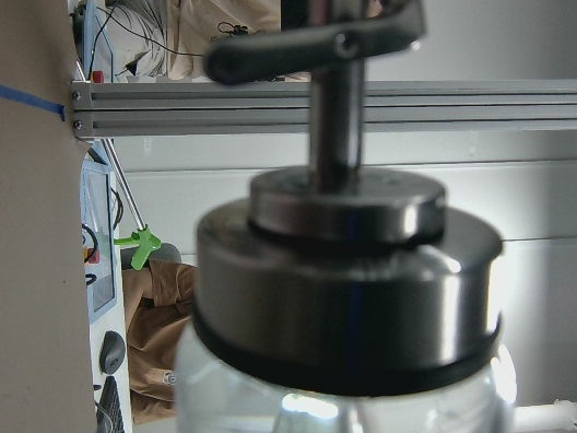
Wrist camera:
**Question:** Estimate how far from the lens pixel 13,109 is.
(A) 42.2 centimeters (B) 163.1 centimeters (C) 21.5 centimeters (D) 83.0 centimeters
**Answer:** A

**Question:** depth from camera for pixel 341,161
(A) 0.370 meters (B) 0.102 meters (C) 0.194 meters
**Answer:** C

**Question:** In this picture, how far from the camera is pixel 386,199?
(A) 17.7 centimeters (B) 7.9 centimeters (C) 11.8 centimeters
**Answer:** A

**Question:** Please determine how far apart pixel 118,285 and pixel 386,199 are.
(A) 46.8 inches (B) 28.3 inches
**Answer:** A

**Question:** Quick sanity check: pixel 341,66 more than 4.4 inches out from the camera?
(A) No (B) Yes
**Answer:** B

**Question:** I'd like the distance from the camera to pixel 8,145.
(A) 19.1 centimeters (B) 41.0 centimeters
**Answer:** B

